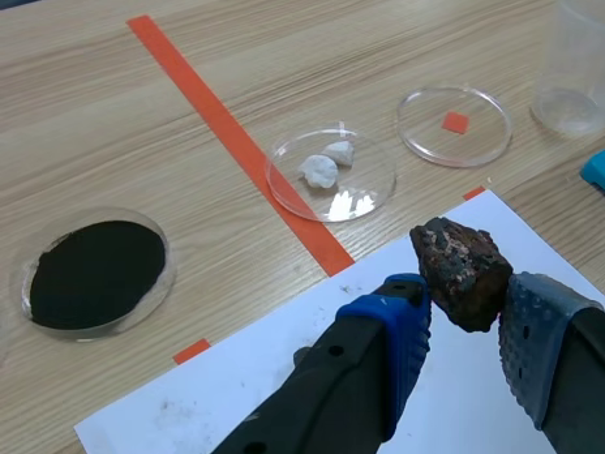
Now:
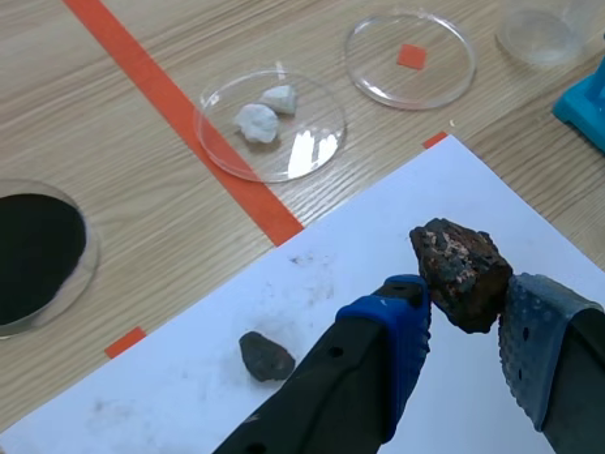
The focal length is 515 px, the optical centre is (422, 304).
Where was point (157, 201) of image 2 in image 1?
[228, 232]
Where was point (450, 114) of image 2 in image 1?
[488, 172]
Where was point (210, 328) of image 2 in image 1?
[267, 343]
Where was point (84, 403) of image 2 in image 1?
[152, 402]
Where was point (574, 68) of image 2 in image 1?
[600, 138]
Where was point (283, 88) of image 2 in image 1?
[343, 143]
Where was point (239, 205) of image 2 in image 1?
[299, 240]
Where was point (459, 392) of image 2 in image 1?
[490, 415]
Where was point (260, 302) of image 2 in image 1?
[312, 323]
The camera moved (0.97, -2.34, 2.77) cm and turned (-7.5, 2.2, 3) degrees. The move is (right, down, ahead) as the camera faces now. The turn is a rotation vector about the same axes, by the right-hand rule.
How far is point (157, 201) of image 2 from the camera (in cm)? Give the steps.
Match in image 1: (228, 232)
Lens distortion: small
Without the rotation = (228, 232) rotated by (7.5, -2.2, -3) degrees = (194, 171)
Disparity in x = 194 - 157 = 37 px
Pixels from centre = 194 - 422 = -228 px
Depth = (focal length * move right - pixels from centre * move ahead) / disparity = (515 * 0.97 - (-228) * 2.77) / 37 = (499.55 - (-631.56)) / 37 = 1131.11 / 37 = 30.6 cm
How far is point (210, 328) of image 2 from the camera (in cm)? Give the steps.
Match in image 1: (267, 343)
Lens distortion: small
Without the rotation = (267, 343) rotated by (7.5, -2.2, -3) degrees = (246, 284)
Disparity in y = 284 - 328 = -44 px
Pixels from centre = 284 - 304 = -20 px
Depth = (focal length * move down - pixels from centre * move ahead) / disparity = (515 * (-2.34) - (-20) * 2.77) / (-44) = (-1205.1 - (-55.4)) / (-44) = -1149.7 / (-44) = 26.1 cm
